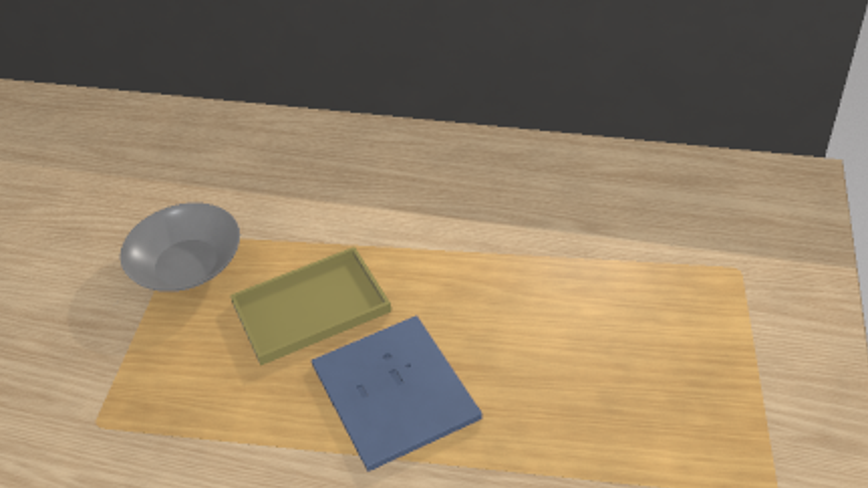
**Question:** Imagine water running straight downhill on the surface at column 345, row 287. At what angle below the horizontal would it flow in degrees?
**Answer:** 0

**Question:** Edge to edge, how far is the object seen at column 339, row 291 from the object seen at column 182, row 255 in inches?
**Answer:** 0.9

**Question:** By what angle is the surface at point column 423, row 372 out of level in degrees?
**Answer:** 0

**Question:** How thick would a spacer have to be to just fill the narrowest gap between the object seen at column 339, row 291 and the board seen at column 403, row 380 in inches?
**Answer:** 0.9

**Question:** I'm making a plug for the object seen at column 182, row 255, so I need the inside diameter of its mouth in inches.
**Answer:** 4.8

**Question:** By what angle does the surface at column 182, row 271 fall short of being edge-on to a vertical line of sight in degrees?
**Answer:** 90

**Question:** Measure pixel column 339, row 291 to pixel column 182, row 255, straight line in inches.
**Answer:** 7.1

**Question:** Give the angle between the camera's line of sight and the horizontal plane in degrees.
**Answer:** 45

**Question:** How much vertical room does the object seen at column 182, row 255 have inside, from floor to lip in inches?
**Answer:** 1.0

